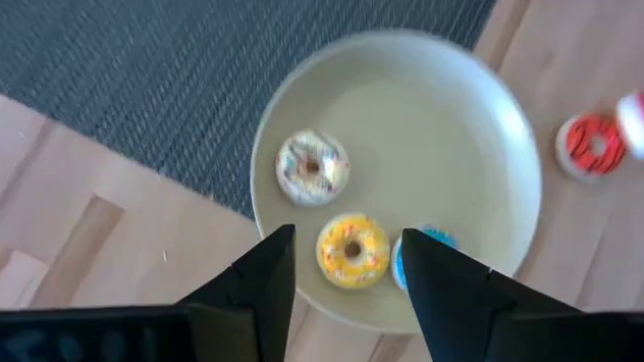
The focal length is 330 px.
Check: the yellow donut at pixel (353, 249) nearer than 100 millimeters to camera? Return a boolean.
false

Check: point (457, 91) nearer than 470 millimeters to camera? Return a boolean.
true

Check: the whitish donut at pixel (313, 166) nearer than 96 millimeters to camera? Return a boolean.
false

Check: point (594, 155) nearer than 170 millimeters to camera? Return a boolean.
false

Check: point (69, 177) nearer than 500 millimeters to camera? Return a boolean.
true

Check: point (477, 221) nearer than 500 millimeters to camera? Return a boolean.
true

